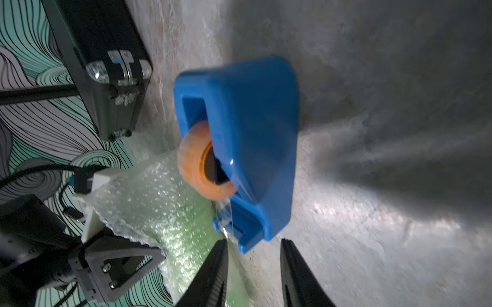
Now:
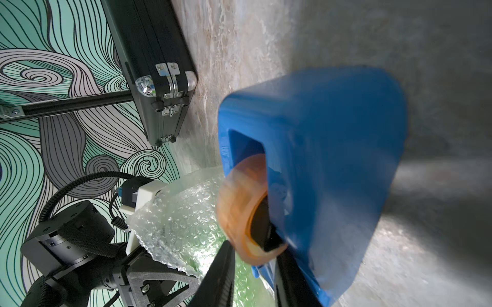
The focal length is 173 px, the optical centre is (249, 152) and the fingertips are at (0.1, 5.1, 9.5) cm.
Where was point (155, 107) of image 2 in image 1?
[108, 94]
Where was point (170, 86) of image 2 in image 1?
[124, 73]
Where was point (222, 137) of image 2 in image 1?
[178, 106]
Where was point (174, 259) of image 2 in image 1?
[136, 234]
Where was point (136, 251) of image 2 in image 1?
[94, 238]
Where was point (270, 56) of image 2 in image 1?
[211, 46]
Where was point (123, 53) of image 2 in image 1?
[69, 37]
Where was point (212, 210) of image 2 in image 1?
[172, 183]
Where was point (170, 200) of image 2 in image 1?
[129, 183]
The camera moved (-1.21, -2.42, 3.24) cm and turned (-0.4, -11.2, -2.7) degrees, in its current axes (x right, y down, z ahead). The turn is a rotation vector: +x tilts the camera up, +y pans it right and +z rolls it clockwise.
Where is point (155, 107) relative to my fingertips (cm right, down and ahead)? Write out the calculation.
Match in image 1: (108, 94)
Lens distortion: small
With the camera's turn undone = (108, 94) rotated by (0.4, 11.2, 2.7) degrees = (159, 95)
Shift in y = 95 - 107 = -12 px
Pixels from centre = 95 - 152 = -57 px
Depth = (focal length · move down - pixels from centre · move ahead) / shift = (173 · (-2.42) - (-57) · 3.24) / (-12) = (-418.66 - (-184.68)) / (-12) = -233.98 / (-12) = 19.5 cm
Right of the camera ≈ -10.7 cm
Down from the camera ≈ -4.7 cm
Offset = (right, down, depth) - fingertips = (-10.7, -4.7, 19.5) - (0.1, 5.1, 9.5) = (-10.8, -9.8, 10.0) cm
Between the fingers? no
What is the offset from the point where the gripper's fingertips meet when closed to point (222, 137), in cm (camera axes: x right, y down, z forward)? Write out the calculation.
Match in image 1: (178, 106)
Lens distortion: small, but non-square pixels can throw off triangulation
Depth by eye ≈ 8.2 cm
Right of the camera = (x - centre x) · depth / focal length = (222 - 249) · 8.2 / 173 = -1.3 cm
Down from the camera = (y - centre y) · depth / focal length = (137 - 152) · 8.2 / 173 = -0.7 cm
Offset = (right, down, depth) - fingertips = (-1.3, -0.7, 8.2) - (0.1, 5.1, 9.5) = (-1.4, -5.8, -1.3) cm
Between the fingers? no
